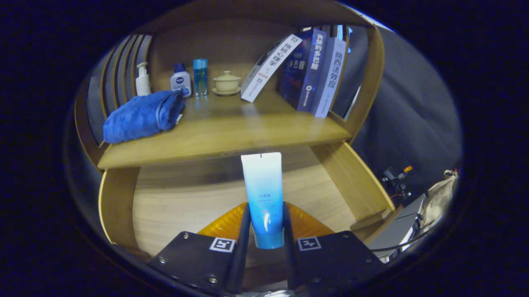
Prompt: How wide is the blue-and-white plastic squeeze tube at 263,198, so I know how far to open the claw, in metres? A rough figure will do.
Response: 0.03 m

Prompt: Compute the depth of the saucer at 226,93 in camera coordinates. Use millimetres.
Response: 325 mm

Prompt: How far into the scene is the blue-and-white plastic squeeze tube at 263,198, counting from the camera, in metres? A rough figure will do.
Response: 0.12 m

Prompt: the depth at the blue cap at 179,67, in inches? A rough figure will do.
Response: 9 in

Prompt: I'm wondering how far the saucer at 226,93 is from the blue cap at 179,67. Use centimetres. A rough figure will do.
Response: 18 cm

